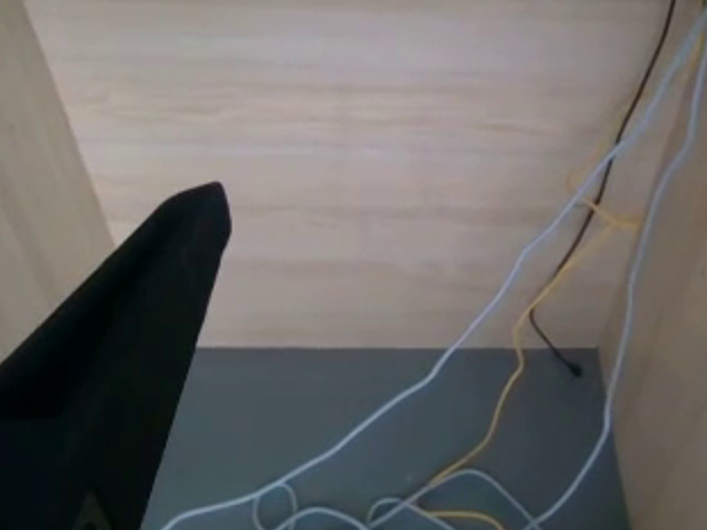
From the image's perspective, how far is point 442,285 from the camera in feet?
3.858

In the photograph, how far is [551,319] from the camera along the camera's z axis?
1212 millimetres

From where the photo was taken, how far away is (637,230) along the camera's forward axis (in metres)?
1.048

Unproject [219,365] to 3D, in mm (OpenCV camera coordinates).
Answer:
(-210, 165, 1310)

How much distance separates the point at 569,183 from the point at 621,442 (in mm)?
426

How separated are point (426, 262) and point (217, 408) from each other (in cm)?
41.2

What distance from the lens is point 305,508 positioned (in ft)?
3.774

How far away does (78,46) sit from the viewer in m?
0.911

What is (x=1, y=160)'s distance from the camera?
2.781ft

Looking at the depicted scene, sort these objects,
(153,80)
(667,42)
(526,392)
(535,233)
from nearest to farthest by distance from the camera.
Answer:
(667,42)
(153,80)
(535,233)
(526,392)

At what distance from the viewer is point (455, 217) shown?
1068mm

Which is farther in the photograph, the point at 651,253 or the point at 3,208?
the point at 651,253

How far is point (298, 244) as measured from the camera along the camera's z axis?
3.714 ft

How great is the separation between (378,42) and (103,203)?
46.2cm

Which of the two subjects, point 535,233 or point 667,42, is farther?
point 535,233

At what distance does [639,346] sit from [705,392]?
0.723 ft

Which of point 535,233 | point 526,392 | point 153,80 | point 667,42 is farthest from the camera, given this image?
point 526,392

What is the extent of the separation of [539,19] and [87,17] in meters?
0.503

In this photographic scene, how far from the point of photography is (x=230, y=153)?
101.3cm

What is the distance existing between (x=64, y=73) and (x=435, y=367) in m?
0.695

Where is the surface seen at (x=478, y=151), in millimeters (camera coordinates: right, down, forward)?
(168, -148, 980)

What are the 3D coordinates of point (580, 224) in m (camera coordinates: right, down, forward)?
(0.331, -0.057, 1.056)

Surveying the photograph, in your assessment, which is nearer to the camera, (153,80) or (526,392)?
(153,80)
